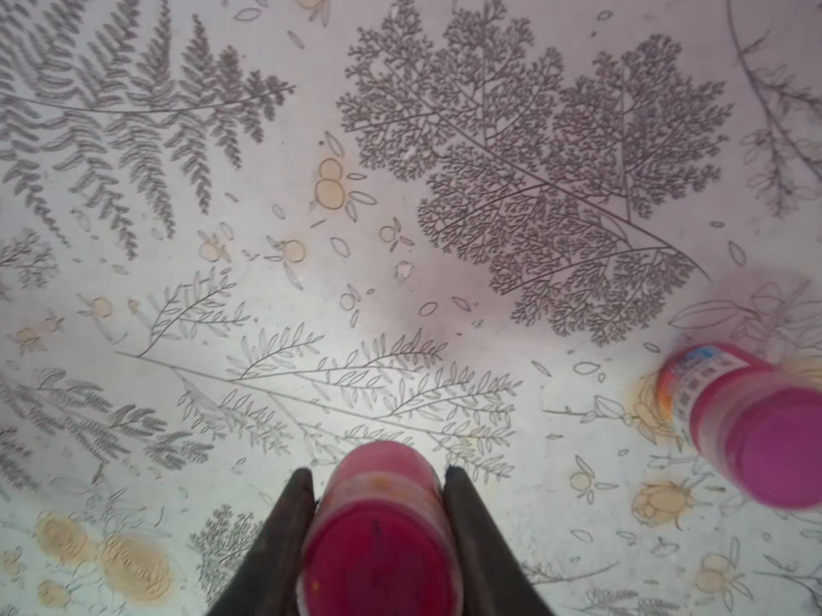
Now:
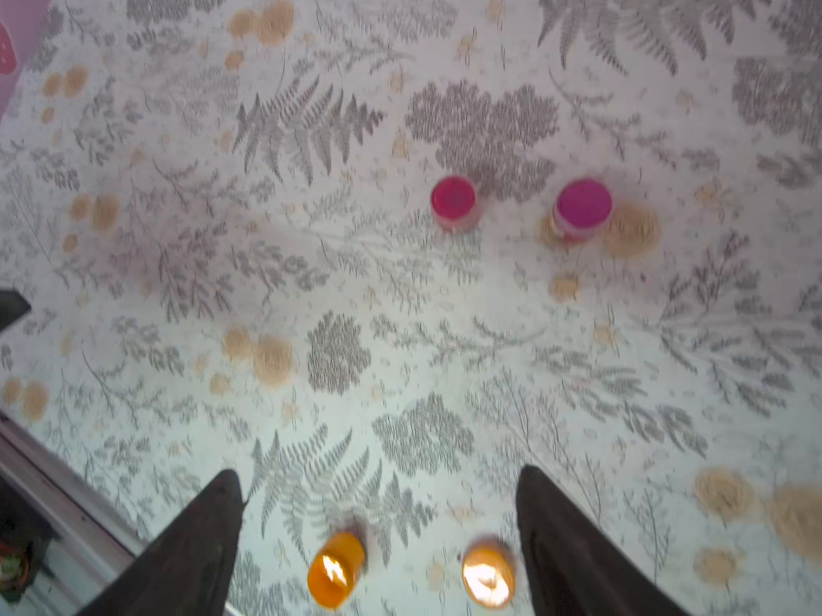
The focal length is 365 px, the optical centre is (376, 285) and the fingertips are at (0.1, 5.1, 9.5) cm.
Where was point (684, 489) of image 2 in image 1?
out of view
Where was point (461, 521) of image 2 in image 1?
out of view
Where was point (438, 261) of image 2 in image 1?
[426, 440]
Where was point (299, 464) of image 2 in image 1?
out of view
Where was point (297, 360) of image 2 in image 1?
[180, 573]
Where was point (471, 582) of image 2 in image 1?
out of view
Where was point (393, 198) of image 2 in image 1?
[327, 304]
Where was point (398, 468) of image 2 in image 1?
out of view
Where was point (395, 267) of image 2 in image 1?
[340, 442]
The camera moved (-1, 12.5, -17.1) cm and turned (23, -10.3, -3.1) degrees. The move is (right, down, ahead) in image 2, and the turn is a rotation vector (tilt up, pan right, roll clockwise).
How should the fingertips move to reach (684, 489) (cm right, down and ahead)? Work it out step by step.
Same point in image 1: out of view, so can't triangulate
Depth ≈ 23.1 cm
Right of the camera ≈ 19.6 cm
Down from the camera ≈ 12.1 cm
From the fingertips = (right, down, depth) − fingertips = (19.6, 12.1, 23.1) − (0.1, 5.1, 9.5) = (19.5, 7.0, 13.6) cm
Would the fingertips close on that exact spot? no
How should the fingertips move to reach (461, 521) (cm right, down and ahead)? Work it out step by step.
Same point in image 1: out of view, so can't triangulate
Depth ≈ 25.6 cm
Right of the camera ≈ 6.0 cm
Down from the camera ≈ 15.5 cm
From the fingertips = (right, down, depth) − fingertips = (6.0, 15.5, 25.6) − (0.1, 5.1, 9.5) = (5.9, 10.4, 16.1) cm
Would the fingertips close on that exact spot? no
